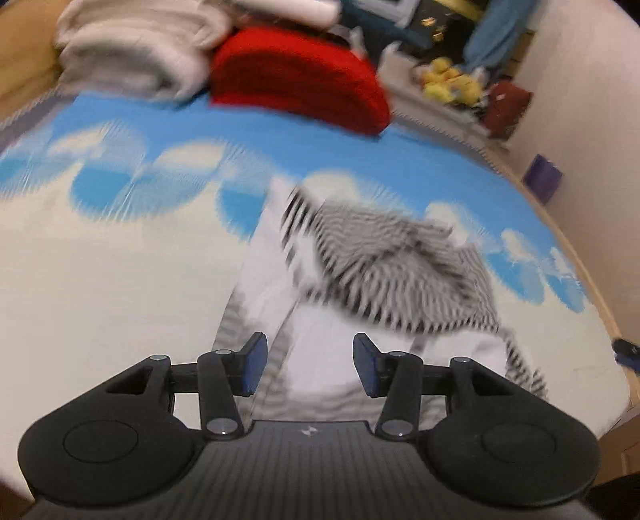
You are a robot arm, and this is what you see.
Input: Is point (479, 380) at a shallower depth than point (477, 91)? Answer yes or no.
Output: yes
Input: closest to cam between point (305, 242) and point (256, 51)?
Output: point (305, 242)
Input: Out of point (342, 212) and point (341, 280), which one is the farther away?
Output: point (342, 212)
